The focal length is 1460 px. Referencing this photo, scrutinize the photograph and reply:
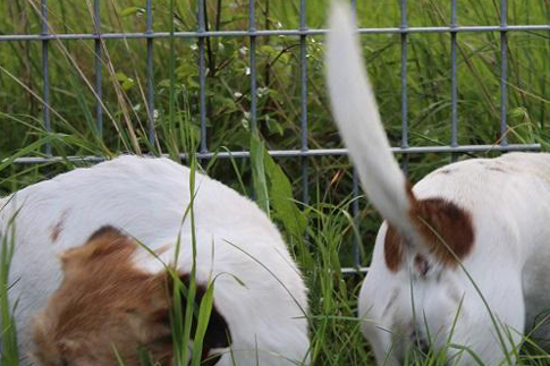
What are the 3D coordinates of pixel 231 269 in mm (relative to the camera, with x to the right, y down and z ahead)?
(-88, 177, 2999)

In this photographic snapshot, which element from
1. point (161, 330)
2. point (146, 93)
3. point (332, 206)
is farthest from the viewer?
point (146, 93)

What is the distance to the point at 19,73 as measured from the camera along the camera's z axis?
15.8ft

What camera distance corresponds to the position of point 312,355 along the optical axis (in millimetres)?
3147

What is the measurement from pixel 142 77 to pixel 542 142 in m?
1.79

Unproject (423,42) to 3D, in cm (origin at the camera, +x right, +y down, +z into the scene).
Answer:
(48, -46, 474)

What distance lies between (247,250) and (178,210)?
0.21 metres

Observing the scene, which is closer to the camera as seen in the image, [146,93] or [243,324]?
[243,324]

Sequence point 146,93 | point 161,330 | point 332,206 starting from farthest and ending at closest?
point 146,93 → point 332,206 → point 161,330

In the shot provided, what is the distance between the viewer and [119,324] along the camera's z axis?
2751 millimetres

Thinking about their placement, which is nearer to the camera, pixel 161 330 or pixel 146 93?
pixel 161 330

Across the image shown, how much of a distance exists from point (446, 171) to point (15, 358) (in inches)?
40.8

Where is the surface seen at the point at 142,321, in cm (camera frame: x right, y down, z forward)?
(-25, 26, 277)

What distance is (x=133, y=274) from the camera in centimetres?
283

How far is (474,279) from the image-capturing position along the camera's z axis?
301 centimetres

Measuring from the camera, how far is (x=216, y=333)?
2810 mm

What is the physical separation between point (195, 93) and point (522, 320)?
4.99 feet

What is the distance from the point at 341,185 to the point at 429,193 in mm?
1268

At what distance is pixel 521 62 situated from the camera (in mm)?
4688

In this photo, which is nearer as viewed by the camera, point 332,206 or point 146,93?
point 332,206

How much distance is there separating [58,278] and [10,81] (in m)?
1.76

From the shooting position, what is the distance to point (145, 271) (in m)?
2.84

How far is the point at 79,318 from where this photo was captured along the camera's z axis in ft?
9.08
